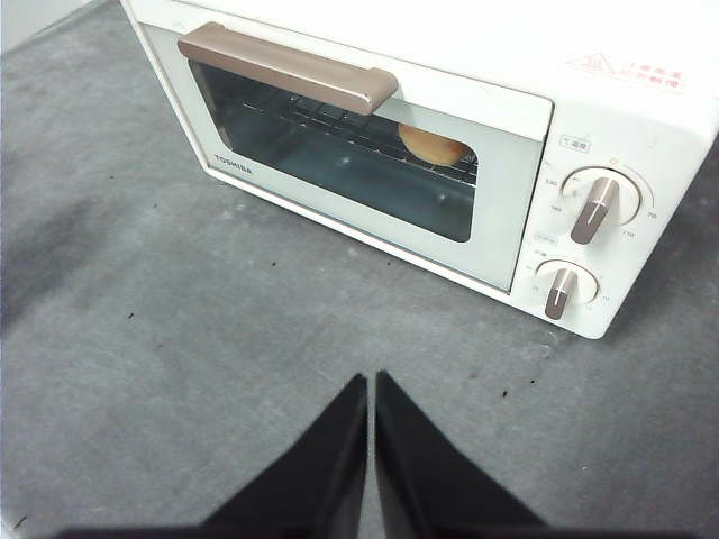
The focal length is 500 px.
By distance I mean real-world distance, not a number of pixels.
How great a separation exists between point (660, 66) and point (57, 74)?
68.7 cm

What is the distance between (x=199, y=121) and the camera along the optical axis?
42.1 centimetres

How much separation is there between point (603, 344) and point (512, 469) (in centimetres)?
11.7

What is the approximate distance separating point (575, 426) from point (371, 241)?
200mm

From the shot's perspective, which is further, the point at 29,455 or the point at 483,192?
the point at 29,455

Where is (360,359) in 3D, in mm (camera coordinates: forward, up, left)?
(379, -69, 6)

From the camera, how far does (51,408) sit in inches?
14.86

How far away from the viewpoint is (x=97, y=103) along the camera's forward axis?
1.958ft

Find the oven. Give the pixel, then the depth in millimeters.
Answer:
[628, 101], 211 millimeters

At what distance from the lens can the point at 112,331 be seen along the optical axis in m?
0.412

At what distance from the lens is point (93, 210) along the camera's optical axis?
0.495 m

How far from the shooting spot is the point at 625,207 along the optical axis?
24.4 cm

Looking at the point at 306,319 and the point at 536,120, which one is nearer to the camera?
the point at 536,120

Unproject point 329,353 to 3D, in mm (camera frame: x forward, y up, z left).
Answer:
(384, -65, 29)

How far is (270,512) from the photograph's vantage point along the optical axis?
69 millimetres

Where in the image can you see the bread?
[434,143]

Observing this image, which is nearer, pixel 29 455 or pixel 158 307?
pixel 29 455

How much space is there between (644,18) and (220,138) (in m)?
0.318

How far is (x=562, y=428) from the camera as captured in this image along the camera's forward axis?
1.106 ft
